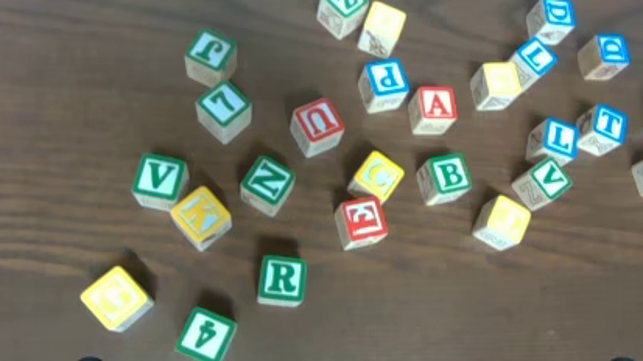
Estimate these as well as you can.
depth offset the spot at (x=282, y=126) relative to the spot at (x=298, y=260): 64 millimeters
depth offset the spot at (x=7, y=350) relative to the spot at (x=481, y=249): -73 millimeters
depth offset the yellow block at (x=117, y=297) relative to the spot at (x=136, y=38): -96 millimeters
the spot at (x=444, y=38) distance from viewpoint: 468 millimeters
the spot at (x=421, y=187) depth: 411 millimeters
